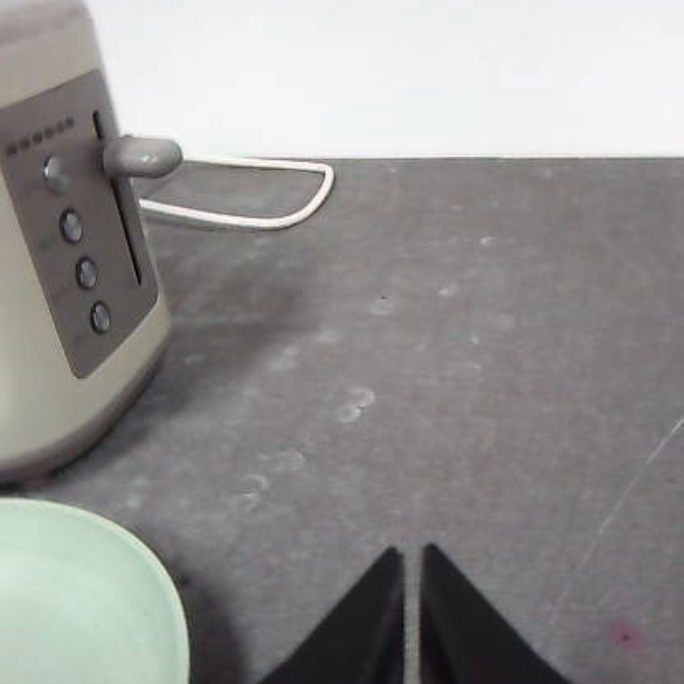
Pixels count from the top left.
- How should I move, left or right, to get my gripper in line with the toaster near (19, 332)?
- Pretty sure it's left.
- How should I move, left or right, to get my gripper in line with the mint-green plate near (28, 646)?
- Pretty sure it's left.
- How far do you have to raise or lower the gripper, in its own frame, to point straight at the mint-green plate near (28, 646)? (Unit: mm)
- You'd move 102 mm down.
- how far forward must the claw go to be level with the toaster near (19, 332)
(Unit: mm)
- About 175 mm, forward only.
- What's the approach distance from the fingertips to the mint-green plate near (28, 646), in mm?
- Around 103 mm to go.
